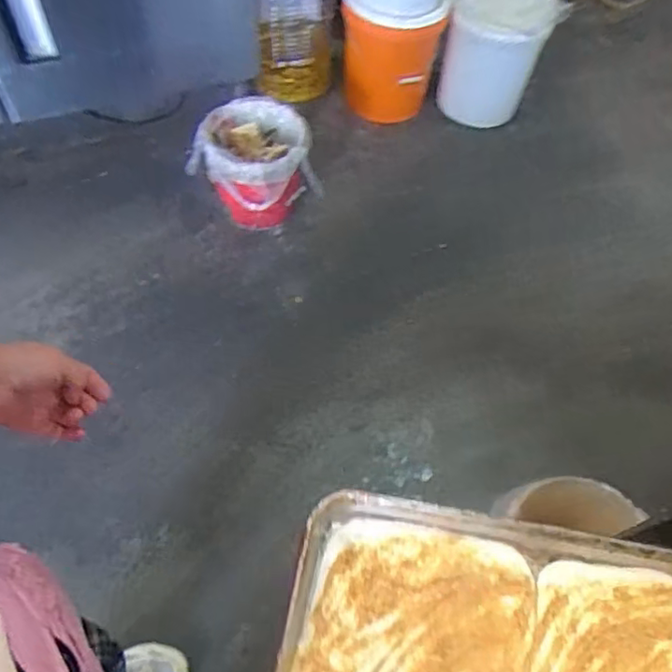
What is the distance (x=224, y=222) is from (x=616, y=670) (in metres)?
1.494

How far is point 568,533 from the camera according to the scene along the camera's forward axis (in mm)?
529

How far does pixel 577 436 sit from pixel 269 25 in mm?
1433

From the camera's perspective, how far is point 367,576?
1.711ft

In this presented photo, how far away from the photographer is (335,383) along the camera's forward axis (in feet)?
5.024

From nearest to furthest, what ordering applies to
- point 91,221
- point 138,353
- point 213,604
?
point 213,604 → point 138,353 → point 91,221

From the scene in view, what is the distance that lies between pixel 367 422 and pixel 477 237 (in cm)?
76.8

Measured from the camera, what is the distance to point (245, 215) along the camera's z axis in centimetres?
173.7

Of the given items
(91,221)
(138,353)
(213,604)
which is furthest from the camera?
(91,221)

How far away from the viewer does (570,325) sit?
1757 millimetres

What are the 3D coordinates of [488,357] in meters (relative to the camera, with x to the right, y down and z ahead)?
(0.402, 0.056, 1.635)

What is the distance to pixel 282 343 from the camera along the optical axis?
5.209 ft

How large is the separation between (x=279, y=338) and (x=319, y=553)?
1.090 meters

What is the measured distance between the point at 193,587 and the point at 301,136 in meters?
1.118

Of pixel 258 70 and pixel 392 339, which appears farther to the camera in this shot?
pixel 258 70

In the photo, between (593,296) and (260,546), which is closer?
(260,546)

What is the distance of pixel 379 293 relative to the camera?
5.600ft

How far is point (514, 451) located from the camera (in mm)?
1414

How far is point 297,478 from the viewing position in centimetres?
135.7

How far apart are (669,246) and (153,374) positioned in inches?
61.53

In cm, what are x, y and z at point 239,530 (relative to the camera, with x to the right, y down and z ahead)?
(-20.3, 40.7, 129.5)

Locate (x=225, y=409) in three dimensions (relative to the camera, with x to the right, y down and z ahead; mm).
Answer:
(-264, 175, 1471)

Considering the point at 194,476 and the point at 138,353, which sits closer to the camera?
the point at 194,476
